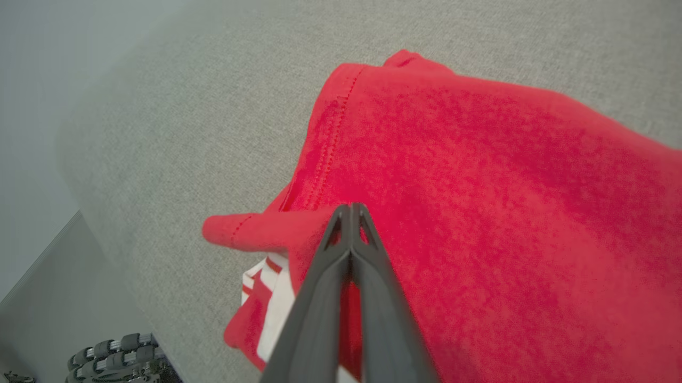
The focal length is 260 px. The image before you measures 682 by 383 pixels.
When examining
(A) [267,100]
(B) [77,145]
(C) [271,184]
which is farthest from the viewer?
(B) [77,145]

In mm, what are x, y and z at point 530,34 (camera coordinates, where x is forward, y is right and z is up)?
(158, 118, 98)

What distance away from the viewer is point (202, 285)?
0.499 ft

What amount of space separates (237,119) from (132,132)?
12.5 centimetres

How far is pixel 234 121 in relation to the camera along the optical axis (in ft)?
0.660

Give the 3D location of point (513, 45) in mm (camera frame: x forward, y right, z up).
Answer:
(157, 107, 90)

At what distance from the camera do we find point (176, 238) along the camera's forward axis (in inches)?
6.81

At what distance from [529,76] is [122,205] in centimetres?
30.0

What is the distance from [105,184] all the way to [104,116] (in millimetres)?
103

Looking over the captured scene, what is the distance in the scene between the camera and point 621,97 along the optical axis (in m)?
0.123

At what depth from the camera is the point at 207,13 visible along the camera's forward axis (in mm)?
311

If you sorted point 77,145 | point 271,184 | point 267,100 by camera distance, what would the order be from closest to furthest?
point 271,184, point 267,100, point 77,145

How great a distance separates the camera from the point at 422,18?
0.631 feet

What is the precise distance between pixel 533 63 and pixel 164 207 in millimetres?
259

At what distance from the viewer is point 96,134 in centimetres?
26.4

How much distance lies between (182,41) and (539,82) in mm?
350

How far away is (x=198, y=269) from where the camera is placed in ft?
0.517

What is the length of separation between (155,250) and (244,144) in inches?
3.76

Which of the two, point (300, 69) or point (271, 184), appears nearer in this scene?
point (271, 184)

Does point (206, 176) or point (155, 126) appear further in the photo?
point (155, 126)

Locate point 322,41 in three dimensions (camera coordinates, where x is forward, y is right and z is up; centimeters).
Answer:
(21.4, -1.6, 12.5)

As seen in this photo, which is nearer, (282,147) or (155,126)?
(282,147)

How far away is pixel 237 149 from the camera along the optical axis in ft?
0.614
